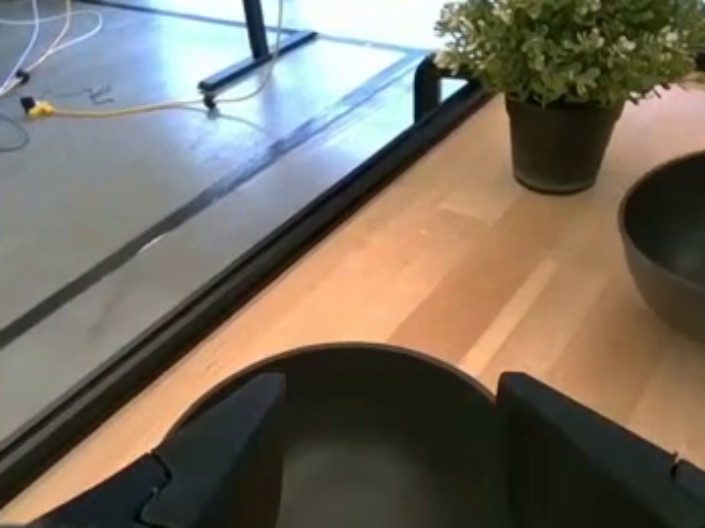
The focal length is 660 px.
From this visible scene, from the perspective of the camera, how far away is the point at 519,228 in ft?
1.640

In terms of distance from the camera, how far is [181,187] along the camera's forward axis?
2308 mm

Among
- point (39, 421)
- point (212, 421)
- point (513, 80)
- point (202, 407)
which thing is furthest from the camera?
point (513, 80)

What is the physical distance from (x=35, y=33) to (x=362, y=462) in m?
4.149

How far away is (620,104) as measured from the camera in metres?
0.477

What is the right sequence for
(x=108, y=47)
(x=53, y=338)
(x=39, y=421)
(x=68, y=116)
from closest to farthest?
(x=39, y=421) → (x=53, y=338) → (x=68, y=116) → (x=108, y=47)

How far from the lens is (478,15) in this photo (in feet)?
1.468

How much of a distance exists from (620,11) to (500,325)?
0.206m

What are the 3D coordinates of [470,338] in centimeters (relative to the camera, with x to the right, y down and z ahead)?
(7.3, 4.7, 41.3)

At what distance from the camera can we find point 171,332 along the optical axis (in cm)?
41.5

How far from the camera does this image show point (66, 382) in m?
1.598

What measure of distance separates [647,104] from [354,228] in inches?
13.23

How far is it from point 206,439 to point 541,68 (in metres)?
0.402

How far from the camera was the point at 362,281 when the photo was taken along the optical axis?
18.27 inches

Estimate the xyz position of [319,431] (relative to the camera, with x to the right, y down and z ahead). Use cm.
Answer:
(-1.6, 8.0, 31.2)

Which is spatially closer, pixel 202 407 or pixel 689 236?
pixel 202 407

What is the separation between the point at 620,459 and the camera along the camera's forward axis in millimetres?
73

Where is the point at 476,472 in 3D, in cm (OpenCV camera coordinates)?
(5.3, 9.0, 28.2)

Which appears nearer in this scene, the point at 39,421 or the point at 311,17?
the point at 39,421

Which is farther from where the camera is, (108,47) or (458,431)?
(108,47)

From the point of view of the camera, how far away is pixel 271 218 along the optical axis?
6.915 ft

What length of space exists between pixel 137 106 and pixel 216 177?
80.5 centimetres

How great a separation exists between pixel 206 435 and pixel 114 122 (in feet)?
9.611
